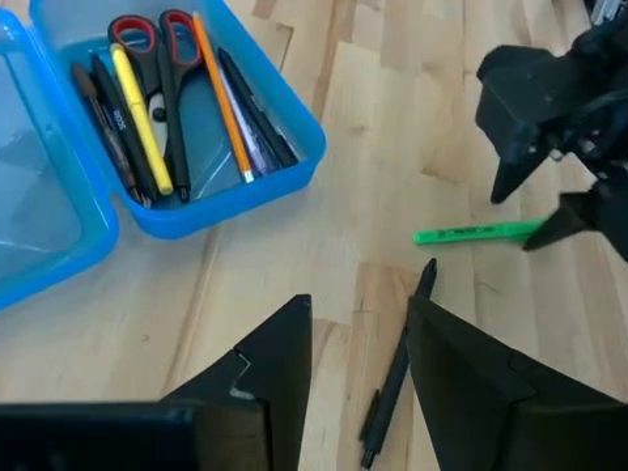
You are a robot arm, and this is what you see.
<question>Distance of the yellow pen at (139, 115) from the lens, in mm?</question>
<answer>roughly 303 mm</answer>
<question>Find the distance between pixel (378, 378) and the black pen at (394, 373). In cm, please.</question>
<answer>roughly 1.0 cm</answer>
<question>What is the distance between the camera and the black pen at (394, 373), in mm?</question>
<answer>roughly 259 mm</answer>
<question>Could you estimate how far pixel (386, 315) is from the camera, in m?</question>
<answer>roughly 0.281 m</answer>
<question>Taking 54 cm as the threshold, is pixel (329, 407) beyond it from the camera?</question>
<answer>no</answer>
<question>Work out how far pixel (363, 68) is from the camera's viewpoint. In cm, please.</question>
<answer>roughly 41.2 cm</answer>
